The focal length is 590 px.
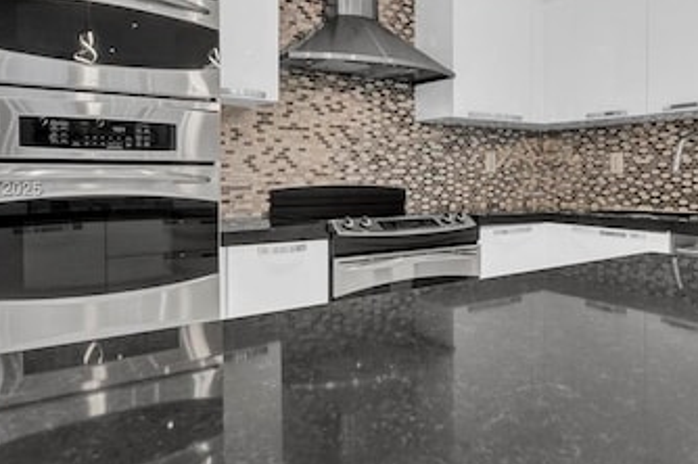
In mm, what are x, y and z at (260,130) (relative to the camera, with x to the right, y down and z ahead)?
(-445, -541, 3180)

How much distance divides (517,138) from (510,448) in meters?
3.90

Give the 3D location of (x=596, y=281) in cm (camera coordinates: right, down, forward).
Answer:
(48, 9, 108)

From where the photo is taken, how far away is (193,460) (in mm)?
461

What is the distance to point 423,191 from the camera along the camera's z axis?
3.72m

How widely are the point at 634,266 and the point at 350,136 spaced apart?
2.41m

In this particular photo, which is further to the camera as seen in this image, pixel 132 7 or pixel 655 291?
pixel 132 7

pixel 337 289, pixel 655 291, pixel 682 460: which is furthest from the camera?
pixel 337 289

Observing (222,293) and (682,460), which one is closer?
(682,460)

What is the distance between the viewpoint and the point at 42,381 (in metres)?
0.66

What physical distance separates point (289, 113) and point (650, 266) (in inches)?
93.7

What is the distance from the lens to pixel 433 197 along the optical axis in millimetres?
3763

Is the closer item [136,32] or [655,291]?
[655,291]

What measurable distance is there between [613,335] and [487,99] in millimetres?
3005

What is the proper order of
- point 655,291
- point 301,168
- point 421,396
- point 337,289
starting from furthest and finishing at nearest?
point 301,168
point 337,289
point 655,291
point 421,396

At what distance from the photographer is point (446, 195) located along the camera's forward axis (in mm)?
3814

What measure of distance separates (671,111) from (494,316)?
8.98ft

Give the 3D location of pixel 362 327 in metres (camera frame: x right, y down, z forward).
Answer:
(0.02, 0.13, 0.83)

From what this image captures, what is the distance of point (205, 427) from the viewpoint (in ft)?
1.72

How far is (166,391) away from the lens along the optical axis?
0.61m

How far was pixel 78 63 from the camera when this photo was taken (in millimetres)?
2133

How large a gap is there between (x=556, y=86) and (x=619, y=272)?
2.81m

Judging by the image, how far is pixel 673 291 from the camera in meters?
0.97
